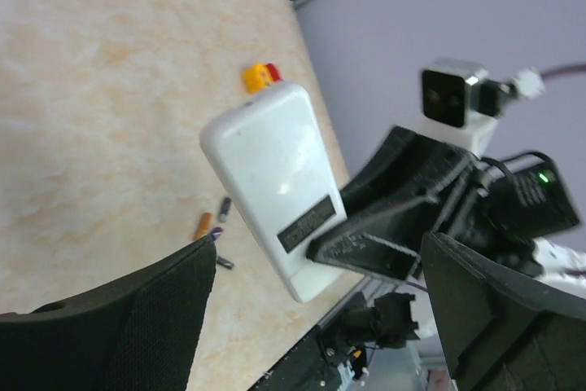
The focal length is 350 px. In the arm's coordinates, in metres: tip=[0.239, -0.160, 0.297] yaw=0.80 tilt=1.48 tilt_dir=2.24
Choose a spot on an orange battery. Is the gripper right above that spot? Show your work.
Orange battery: pixel (206, 219)
Spot straight below the gripper: (44, 319)
Offset right in the image ≈ 0.134 m
Offset up in the image ≈ 0.150 m
Image right, in the arm's axes = (cos(yaw), sin(yaw)) = (cos(0.80), sin(0.80)) = (0.697, 0.717)
Image up, in the arm's axes = (-sin(yaw), cos(yaw)) = (-0.717, 0.697)
Move = offset right * image right + offset up * image up = 0.134 * (0.697, 0.717) + 0.150 * (-0.717, 0.697) = (-0.014, 0.201) m
Goal = tip + move = (0.239, -0.160) + (-0.014, 0.201) = (0.225, 0.041) m
Distance to move = sqrt((-0.014)^2 + 0.201^2) = 0.201 m
Lined up (within 0.02 m)? 0.201 >= 0.02, so no
